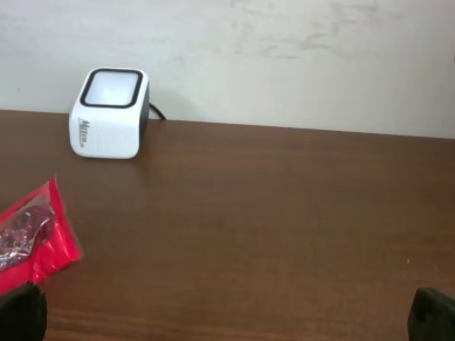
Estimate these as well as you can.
Query: Where's the white scanner relative to the claw, left or right?
Result: Left
Query: How far away from the viewer does the white scanner sit? I need it in centimeters. Round it.
Result: 48 centimeters
